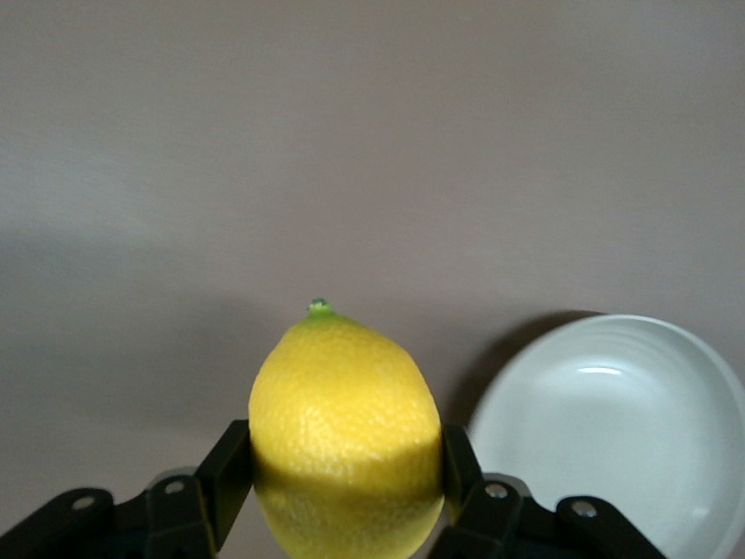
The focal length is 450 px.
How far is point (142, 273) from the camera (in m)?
0.249
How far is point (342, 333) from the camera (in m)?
0.141
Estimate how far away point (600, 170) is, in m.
0.284
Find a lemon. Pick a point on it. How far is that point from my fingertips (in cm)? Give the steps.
Where the fingertips would meet: pixel (347, 455), depth ~ 16.4 cm
Lemon: pixel (345, 419), depth ~ 12.0 cm
Ahead = object depth - fingertip depth = 12.0 - 16.4 = -4.4 cm
Right of the fingertips ~ 0.2 cm
Down from the fingertips ~ -2.6 cm
Distance = sqrt(ahead**2 + right**2 + down**2) = sqrt((-4.4)**2 + 0.2**2 + (-2.6)**2) = 5.1 cm
